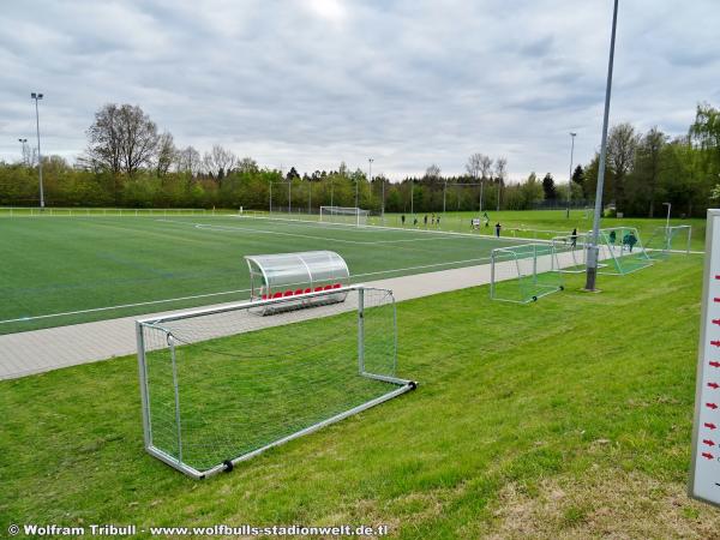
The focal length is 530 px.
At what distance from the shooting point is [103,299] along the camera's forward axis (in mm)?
14984

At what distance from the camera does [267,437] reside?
6410 millimetres

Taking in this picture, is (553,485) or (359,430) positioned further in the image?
(359,430)

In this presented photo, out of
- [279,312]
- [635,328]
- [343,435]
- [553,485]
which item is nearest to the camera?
[553,485]

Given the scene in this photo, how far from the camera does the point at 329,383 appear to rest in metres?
8.27

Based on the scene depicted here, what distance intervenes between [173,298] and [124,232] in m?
26.1

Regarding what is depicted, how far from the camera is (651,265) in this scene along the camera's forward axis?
23.1 m

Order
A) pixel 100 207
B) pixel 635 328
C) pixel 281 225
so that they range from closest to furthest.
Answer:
pixel 635 328
pixel 281 225
pixel 100 207

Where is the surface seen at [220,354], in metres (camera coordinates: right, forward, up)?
(-2.51, 9.50, -1.52)

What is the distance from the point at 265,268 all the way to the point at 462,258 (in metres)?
15.5

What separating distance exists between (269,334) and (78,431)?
4.73 meters

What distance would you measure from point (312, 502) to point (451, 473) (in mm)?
1140

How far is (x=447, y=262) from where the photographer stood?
24703mm

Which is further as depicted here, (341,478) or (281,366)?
(281,366)

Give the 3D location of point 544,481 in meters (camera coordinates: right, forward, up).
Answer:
(1.33, 3.82, -1.53)

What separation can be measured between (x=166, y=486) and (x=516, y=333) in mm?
8035

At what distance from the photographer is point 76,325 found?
11.9 meters

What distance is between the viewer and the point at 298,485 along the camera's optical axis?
4.74 m

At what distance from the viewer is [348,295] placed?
1538 centimetres

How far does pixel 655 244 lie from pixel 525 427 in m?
36.4

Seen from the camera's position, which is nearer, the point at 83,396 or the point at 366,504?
the point at 366,504

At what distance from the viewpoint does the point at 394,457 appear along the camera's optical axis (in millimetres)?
4902

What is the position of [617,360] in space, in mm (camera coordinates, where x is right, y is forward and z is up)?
(3401, 6992, -1197)
